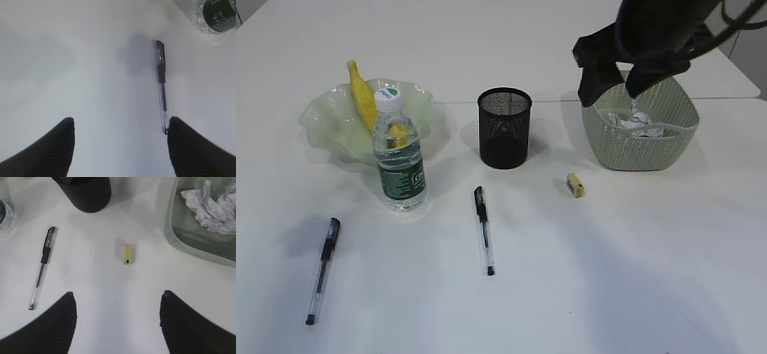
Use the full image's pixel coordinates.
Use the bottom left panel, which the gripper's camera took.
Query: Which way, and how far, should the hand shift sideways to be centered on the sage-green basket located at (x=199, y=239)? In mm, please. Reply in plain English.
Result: In the left-right direction, the sage-green basket located at (x=199, y=239) is displaced from the claw by 148 millimeters to the right.
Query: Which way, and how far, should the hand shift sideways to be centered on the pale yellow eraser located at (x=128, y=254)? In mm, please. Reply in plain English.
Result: In the left-right direction, the pale yellow eraser located at (x=128, y=254) is displaced from the claw by 22 millimeters to the right.
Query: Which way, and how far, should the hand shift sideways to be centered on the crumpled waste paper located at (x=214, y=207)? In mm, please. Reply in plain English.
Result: In the left-right direction, the crumpled waste paper located at (x=214, y=207) is displaced from the claw by 158 millimeters to the right.
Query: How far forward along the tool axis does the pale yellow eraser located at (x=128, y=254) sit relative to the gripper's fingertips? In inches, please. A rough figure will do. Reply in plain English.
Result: Moving straight along its axis, the tool tip reaches the level of the pale yellow eraser located at (x=128, y=254) after 7 inches.
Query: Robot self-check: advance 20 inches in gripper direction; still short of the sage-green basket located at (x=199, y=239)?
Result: Nope.
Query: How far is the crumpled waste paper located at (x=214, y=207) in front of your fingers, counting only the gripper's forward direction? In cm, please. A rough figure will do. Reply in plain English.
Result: The forward offset of the crumpled waste paper located at (x=214, y=207) from the gripper's fingertips along the approach axis is 19 centimeters.
